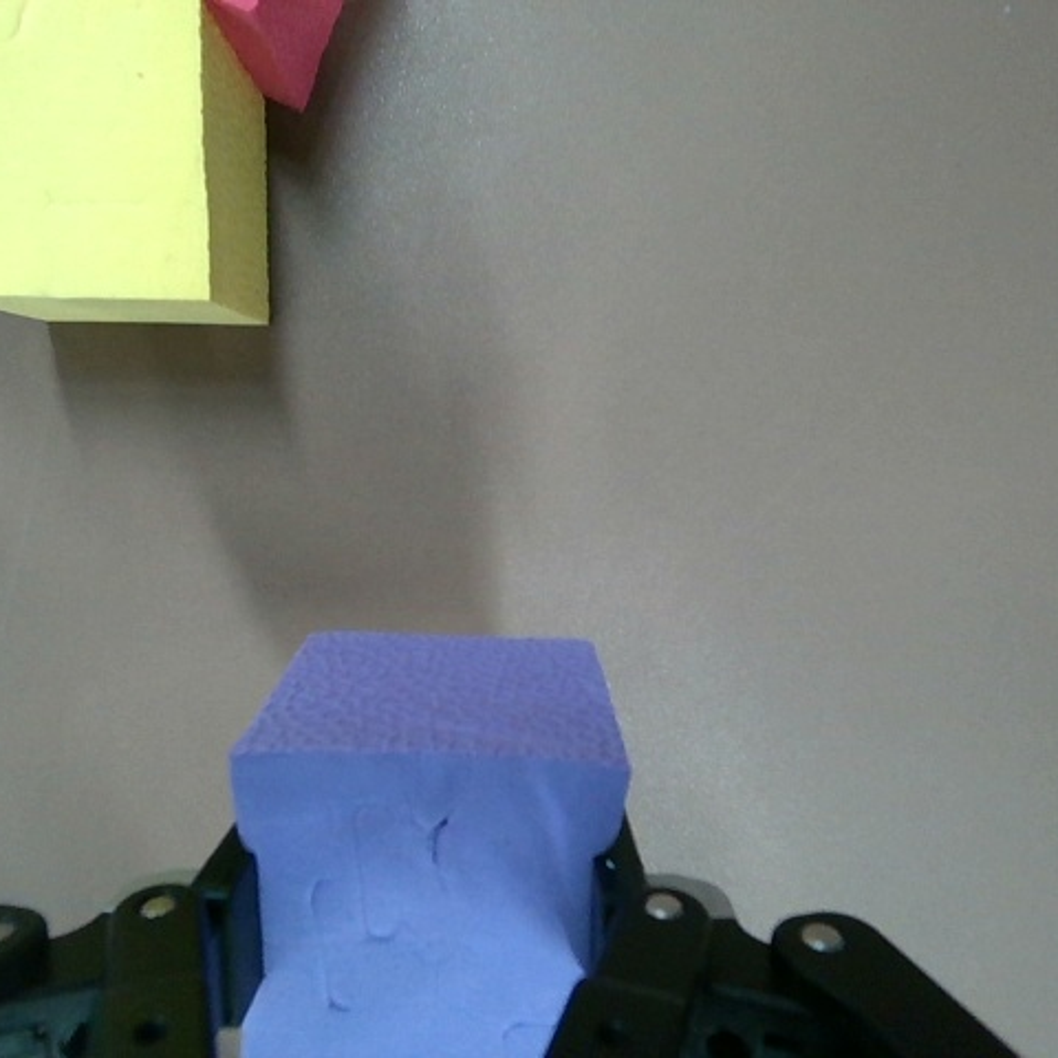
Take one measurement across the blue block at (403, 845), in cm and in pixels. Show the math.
Actual span ≈ 5.5 cm
Opposite edges: (247, 845), (607, 845)
Apparent span = 607 − 247 = 360 px
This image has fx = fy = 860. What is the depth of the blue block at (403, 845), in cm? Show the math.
Depth = focal length × actual span ÷ apparent span = 860 × 5.5 ÷ 360 = 13.1 cm
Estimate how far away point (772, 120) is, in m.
0.235
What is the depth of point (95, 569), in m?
0.248
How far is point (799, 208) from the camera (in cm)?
24.0
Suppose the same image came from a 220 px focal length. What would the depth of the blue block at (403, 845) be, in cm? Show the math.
Depth = focal length × actual span ÷ apparent span = 220 × 5.5 ÷ 360 = 3.4 cm
